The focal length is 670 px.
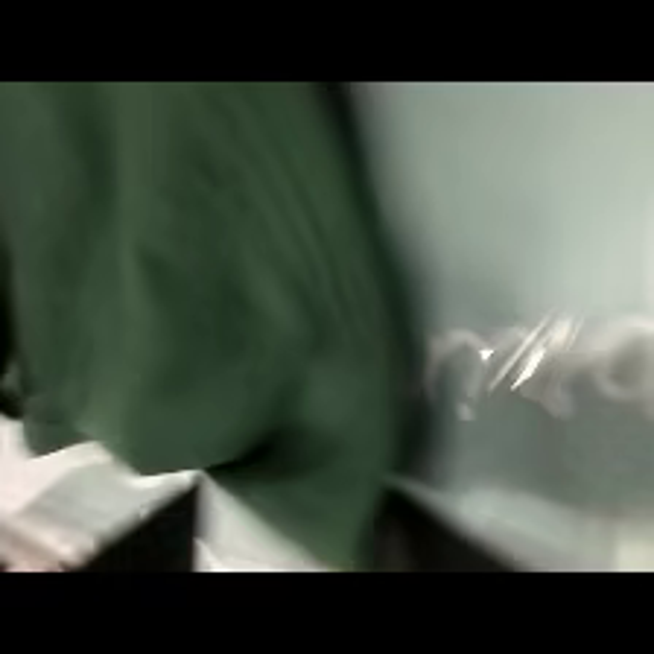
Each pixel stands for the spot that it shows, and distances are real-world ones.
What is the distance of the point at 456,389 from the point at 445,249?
2.8 cm

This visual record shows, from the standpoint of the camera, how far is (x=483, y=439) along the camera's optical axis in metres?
0.128

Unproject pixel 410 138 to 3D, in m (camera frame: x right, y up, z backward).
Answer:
(0.019, 0.034, -0.101)

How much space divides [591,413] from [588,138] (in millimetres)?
45

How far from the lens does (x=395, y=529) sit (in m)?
0.156

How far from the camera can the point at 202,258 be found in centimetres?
14.8

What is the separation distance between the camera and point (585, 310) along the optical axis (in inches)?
3.86

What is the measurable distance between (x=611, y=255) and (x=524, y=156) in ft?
0.059

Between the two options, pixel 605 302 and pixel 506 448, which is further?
pixel 506 448

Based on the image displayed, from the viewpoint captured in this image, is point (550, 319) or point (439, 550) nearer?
point (550, 319)

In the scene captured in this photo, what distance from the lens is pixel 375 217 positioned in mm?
115

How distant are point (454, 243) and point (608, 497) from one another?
0.053 metres

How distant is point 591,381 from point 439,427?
3.6 cm

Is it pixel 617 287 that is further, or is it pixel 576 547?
pixel 576 547

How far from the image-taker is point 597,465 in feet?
0.377

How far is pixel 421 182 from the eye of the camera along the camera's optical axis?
0.105 meters

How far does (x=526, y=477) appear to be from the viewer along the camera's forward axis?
0.127 meters

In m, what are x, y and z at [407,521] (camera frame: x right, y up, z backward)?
(0.028, -0.036, -0.154)

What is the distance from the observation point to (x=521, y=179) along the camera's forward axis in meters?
0.092

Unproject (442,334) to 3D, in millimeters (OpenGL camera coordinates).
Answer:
(28, 6, -118)
